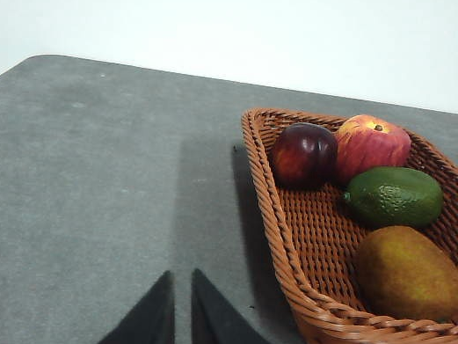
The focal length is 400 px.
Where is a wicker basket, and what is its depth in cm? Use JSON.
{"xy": [309, 304], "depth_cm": 20.0}
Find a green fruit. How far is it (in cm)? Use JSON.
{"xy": [394, 195], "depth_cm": 32.9}
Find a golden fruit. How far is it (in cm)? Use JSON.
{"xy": [407, 271], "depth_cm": 24.8}
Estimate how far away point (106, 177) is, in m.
0.387
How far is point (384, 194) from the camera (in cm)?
33.1
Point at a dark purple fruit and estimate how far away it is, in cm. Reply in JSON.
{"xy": [303, 155], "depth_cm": 36.3}
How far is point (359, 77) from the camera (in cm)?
70.7
